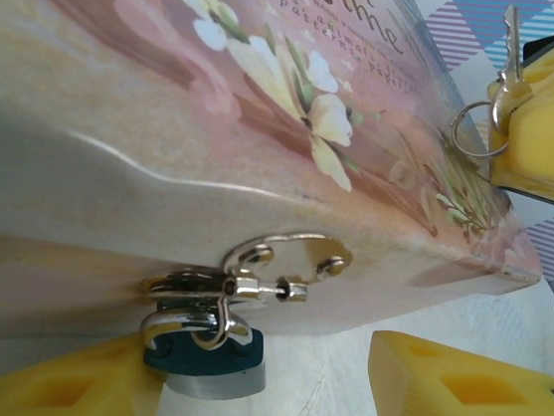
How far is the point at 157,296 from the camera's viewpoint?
69 millimetres

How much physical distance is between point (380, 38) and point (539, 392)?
9.2 centimetres

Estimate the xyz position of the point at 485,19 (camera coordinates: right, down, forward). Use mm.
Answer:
(296, -267, 556)

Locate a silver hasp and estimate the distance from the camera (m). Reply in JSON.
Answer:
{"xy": [250, 282], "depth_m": 0.065}

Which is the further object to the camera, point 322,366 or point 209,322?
point 322,366

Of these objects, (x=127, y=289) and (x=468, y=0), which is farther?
(x=468, y=0)

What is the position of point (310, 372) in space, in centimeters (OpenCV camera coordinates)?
(1.3, 6.5, 15.5)

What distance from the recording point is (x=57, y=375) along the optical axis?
0.07m

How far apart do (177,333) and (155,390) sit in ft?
0.06

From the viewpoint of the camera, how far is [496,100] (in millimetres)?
105

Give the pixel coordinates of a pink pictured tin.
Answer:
[151,113]

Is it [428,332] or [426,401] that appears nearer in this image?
[426,401]

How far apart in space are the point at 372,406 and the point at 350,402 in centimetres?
1.6

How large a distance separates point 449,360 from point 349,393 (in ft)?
0.34

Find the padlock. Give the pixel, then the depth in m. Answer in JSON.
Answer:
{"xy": [204, 363], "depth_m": 0.074}

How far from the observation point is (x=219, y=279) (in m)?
0.07

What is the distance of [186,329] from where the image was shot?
0.225 ft

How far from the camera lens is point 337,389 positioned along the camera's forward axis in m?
0.16

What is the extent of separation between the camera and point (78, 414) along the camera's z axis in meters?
0.06

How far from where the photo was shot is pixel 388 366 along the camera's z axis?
0.265 feet
